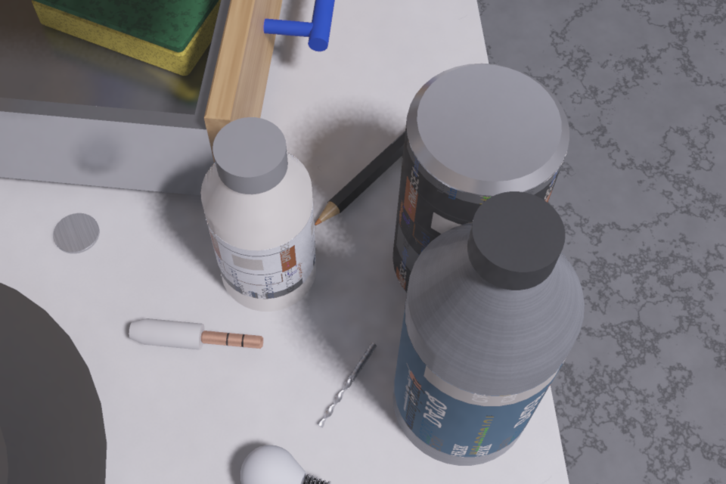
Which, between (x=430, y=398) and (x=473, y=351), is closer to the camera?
(x=473, y=351)

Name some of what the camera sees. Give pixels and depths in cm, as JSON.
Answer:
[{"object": "can", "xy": [473, 151], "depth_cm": 34.9}]

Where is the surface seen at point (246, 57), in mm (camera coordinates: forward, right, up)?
(433, -57, 90)

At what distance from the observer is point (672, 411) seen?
1.13 metres

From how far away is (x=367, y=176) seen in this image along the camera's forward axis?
18.80 inches

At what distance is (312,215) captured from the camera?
40.7 centimetres

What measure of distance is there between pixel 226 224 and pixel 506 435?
0.15 m

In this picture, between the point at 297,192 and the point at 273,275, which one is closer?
the point at 297,192

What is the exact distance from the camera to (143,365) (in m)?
0.43

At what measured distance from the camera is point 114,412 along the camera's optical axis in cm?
42.1

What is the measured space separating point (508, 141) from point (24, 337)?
0.804ft

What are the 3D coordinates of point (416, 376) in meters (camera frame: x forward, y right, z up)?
(0.351, 0.021, -0.053)

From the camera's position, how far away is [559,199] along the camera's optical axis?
1.28m

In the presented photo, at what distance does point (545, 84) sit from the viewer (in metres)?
1.38

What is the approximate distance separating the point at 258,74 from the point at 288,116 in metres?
0.04

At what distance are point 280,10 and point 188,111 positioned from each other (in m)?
0.09

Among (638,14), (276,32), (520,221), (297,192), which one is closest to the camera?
(520,221)

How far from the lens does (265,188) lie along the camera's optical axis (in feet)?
1.21
